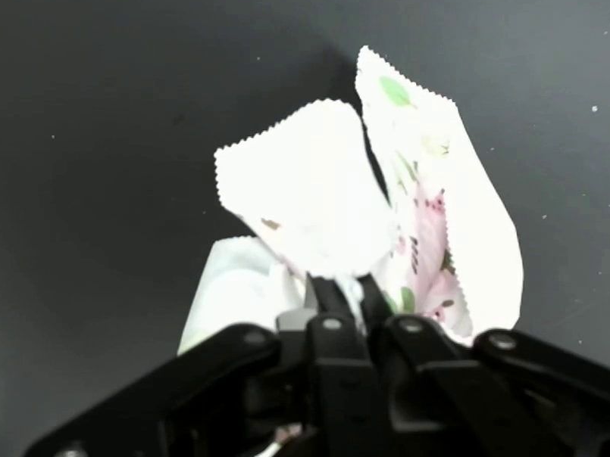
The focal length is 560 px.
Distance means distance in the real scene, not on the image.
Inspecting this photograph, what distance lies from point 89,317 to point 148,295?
0.136 feet

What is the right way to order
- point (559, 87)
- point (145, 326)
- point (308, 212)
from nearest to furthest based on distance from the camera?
point (308, 212) < point (559, 87) < point (145, 326)

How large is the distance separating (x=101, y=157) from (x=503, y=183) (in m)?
0.219

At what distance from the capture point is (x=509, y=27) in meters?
0.287

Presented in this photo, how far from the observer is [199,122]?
29.4cm

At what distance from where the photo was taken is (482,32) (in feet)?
0.942

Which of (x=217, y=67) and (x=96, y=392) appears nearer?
(x=217, y=67)

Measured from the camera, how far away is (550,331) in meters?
0.349

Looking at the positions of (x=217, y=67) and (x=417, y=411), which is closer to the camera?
(x=417, y=411)

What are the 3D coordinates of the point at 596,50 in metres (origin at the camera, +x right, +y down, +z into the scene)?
(0.141, -0.087, 0.293)

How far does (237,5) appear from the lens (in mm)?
276

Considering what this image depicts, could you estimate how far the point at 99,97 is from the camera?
0.287 m

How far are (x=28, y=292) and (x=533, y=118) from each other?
0.990 ft

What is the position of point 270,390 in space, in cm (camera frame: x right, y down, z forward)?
(-0.8, 3.5, 12.0)

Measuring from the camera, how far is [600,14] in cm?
28.7

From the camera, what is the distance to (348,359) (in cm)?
11.0

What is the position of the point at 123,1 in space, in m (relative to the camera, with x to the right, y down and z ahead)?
(-0.091, -0.113, 0.272)

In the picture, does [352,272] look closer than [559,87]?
Yes

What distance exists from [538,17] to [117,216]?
0.787 feet

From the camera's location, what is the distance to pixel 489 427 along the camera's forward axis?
9.0 cm

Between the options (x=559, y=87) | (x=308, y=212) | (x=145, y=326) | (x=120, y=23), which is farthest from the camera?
(x=145, y=326)

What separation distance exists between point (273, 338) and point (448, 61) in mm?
216

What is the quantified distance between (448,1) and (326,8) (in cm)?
5.9
